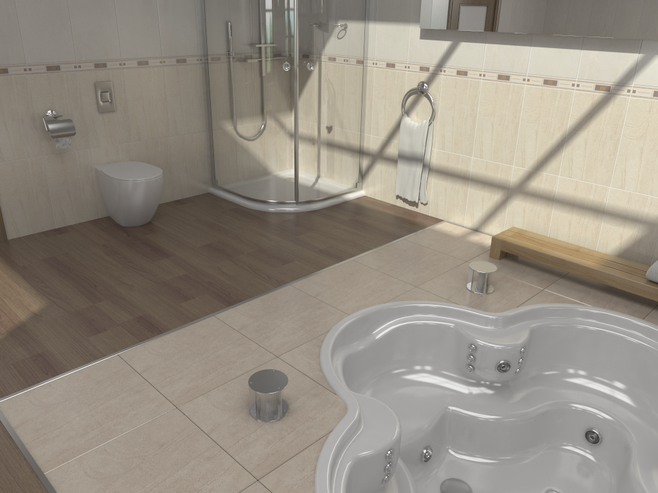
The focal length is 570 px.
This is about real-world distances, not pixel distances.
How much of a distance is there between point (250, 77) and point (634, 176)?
250 cm

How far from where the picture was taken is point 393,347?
116 inches

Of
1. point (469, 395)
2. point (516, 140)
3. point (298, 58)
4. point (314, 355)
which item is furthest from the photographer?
point (298, 58)

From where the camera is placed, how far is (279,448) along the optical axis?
6.54 ft

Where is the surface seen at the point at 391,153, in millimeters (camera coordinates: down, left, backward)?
(-712, -477, -4342)

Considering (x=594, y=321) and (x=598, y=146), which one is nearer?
(x=594, y=321)

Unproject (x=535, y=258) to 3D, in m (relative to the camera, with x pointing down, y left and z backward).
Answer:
(0.07, -1.21, -3.33)

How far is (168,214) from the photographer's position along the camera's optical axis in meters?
4.17

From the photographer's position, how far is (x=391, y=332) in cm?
290

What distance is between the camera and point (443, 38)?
377 centimetres

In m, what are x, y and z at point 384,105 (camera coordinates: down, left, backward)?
(-1.06, -0.42, -4.27)

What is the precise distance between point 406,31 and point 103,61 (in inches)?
80.9

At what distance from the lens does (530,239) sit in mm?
3464

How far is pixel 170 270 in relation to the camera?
3294 mm

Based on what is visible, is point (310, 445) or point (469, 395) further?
point (469, 395)

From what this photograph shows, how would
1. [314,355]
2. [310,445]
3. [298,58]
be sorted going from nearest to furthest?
[310,445] → [314,355] → [298,58]

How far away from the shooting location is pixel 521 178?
363 cm

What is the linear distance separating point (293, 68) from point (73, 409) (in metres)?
2.63

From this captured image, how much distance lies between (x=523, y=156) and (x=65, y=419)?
2.91 metres

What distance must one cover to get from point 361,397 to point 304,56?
2.48 meters

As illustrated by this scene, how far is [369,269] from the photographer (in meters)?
3.35

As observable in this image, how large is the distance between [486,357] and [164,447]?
1547mm

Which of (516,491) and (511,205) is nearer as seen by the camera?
(516,491)
